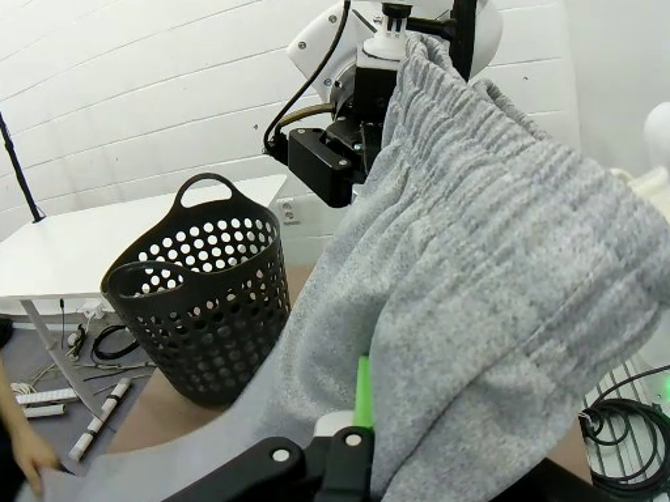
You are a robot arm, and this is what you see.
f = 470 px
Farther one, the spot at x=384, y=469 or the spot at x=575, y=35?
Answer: spot at x=575, y=35
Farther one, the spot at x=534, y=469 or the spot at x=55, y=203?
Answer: spot at x=55, y=203
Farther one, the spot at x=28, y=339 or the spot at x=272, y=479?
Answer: spot at x=28, y=339
